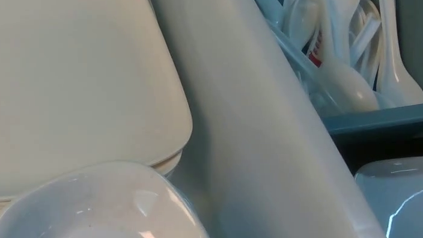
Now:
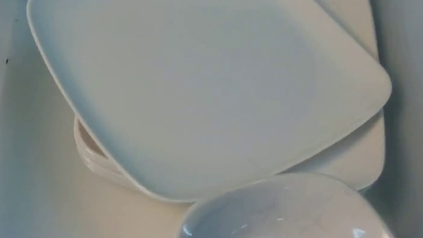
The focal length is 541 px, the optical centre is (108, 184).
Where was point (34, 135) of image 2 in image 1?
out of view
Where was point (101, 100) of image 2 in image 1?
out of view
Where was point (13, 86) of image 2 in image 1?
out of view
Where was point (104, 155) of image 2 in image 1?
out of view
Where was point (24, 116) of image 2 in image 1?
out of view
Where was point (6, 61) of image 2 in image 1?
out of view
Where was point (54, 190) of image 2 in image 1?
out of view
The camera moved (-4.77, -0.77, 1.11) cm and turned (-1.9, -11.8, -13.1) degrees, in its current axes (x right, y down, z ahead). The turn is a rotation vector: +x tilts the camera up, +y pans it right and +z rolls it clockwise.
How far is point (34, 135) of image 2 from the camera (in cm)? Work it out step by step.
Same point in image 1: out of view, so can't triangulate
Estimated depth: about 48.0 cm
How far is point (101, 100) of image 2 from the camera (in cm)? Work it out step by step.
Same point in image 1: out of view, so can't triangulate
Estimated depth: about 42.8 cm
